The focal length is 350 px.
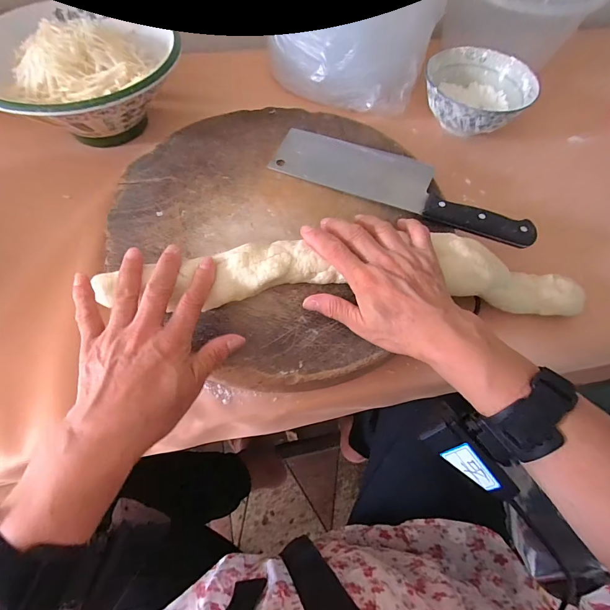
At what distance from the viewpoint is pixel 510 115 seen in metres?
0.44

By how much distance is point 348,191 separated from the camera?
39.5 centimetres

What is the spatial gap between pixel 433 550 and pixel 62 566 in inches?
12.81

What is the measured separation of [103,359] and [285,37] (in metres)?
0.48

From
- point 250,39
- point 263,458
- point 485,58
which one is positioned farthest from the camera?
point 263,458

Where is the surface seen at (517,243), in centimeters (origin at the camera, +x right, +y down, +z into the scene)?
(21.3, -6.1, 34.8)

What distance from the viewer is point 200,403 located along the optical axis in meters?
0.31

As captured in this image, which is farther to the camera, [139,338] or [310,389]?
[310,389]

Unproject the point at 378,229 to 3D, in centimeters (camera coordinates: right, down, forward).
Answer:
(6.5, -6.7, 30.7)

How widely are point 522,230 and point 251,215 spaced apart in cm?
27.5

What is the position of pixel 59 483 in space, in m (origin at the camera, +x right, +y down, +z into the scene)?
(-0.137, 0.100, 0.194)

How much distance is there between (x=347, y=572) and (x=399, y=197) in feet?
1.18

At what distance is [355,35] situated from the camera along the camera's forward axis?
0.44 m

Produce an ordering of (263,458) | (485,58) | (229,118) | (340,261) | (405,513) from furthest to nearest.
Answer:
(263,458) > (485,58) > (229,118) > (405,513) > (340,261)

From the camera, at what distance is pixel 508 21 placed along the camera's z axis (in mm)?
541

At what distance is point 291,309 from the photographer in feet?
1.04

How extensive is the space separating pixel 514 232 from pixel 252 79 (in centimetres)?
46.4

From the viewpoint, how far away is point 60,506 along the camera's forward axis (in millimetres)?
192

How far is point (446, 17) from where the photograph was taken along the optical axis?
599 millimetres

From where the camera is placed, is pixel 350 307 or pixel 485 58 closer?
pixel 350 307

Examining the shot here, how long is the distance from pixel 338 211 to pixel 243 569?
15.41 inches

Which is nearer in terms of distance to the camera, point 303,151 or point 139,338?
point 139,338

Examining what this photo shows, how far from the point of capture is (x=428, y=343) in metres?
0.27
